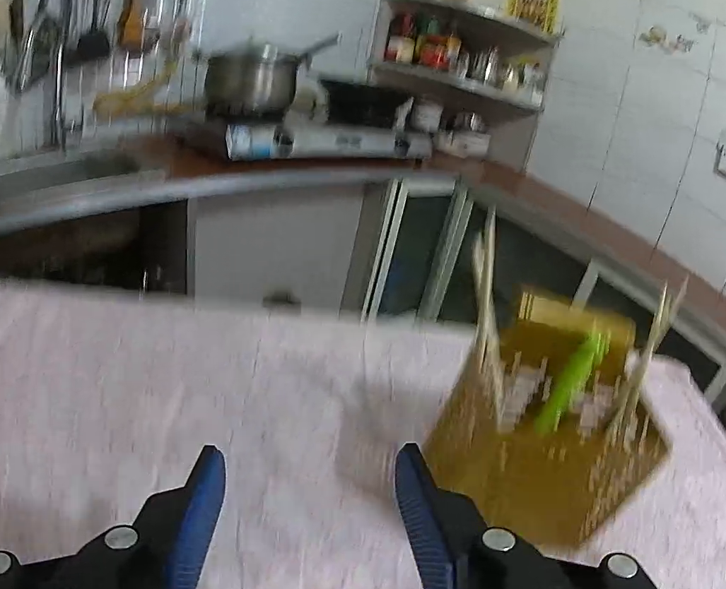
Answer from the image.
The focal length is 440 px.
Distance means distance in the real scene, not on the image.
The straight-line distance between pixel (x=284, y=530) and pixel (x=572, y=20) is 202.2 cm.
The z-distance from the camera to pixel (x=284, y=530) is 25.9 cm.
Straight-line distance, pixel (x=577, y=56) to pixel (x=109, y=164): 175.0 cm.
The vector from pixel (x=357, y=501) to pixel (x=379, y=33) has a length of 179.8 cm.
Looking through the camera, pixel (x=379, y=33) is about 158.9 cm away.
